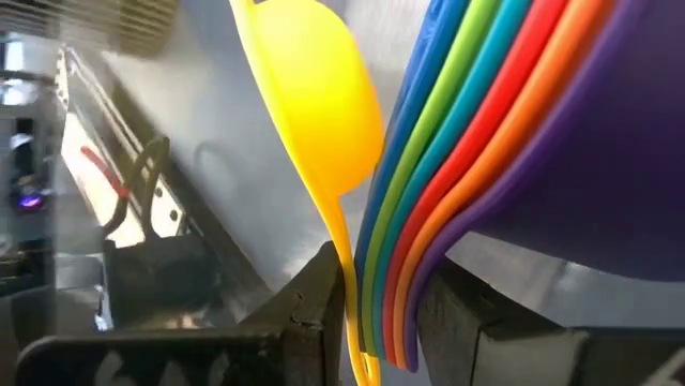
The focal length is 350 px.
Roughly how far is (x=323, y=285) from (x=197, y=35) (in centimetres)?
28.9

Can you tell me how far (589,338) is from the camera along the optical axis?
0.036 metres

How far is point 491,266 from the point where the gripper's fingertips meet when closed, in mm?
69

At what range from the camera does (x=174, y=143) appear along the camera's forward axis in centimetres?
33.1

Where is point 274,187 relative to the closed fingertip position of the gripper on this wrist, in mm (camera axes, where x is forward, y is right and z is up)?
(141, -61, 27)

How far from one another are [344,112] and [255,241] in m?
0.203

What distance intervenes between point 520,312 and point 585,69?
0.043 metres

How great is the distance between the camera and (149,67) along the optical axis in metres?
0.346

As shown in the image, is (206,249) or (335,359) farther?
(206,249)

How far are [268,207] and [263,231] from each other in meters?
0.019

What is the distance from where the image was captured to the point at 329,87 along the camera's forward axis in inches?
3.26

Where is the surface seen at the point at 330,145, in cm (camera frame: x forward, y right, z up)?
(8.5, -0.4, 1.3)

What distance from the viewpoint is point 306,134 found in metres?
0.082

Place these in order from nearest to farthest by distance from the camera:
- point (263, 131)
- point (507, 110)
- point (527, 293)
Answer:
point (507, 110) → point (527, 293) → point (263, 131)

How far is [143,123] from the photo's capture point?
0.361m

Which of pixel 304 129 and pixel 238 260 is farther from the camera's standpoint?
pixel 238 260

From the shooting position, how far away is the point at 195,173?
0.316m

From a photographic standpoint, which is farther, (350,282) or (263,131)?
(263,131)

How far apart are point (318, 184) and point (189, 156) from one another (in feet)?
0.896

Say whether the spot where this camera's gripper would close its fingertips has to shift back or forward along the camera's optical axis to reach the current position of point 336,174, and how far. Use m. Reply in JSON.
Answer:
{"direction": "back", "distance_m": 0.023}

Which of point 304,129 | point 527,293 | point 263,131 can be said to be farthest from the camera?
point 263,131

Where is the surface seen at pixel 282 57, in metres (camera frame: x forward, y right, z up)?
(0.080, -0.015, 0.032)

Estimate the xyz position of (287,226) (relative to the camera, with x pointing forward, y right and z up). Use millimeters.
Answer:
(244, -41, -20)

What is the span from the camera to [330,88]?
83 mm

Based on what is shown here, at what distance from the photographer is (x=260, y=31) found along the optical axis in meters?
0.079

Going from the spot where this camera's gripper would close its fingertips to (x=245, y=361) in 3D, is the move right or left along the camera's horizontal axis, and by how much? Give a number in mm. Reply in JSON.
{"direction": "left", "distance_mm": 20}

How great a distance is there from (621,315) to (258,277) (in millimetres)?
218
